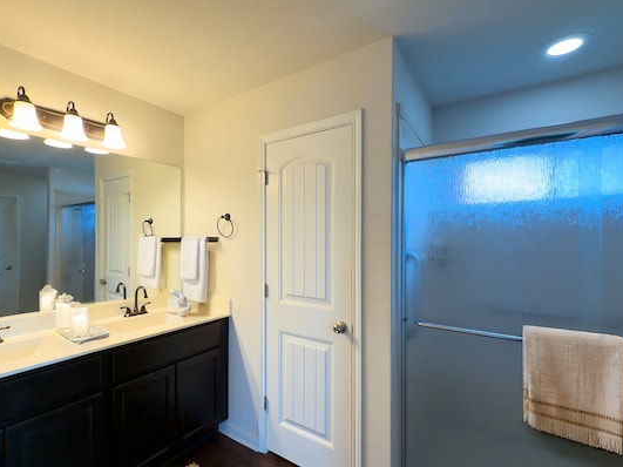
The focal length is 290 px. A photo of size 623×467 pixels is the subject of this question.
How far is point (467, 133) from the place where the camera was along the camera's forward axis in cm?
236

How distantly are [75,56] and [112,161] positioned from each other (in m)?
0.64

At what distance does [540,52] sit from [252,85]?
1.70 metres

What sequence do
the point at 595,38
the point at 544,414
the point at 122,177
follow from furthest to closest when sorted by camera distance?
the point at 122,177, the point at 595,38, the point at 544,414

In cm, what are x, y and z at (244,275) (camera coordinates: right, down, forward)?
(-49, 30, 209)

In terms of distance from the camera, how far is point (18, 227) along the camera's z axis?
168 cm

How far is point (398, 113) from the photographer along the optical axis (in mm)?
1601

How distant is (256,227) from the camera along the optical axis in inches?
79.9

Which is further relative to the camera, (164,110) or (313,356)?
(164,110)

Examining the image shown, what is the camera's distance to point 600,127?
4.04ft

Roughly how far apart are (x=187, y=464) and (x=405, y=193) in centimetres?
217

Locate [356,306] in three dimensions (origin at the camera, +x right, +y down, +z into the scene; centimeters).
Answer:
(24, 41, 162)

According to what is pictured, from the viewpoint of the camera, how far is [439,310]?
5.11ft

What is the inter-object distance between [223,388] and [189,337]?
1.75 ft

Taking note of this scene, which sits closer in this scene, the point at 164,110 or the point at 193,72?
the point at 193,72

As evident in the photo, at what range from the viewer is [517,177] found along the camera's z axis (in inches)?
55.1

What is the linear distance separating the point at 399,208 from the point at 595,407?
1.13 m

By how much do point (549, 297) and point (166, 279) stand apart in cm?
245

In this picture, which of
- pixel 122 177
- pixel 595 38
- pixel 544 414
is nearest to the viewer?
pixel 544 414

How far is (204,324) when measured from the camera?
2.00 metres

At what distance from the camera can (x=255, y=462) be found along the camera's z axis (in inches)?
72.9

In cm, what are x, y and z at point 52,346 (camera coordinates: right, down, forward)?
(-137, 60, 146)
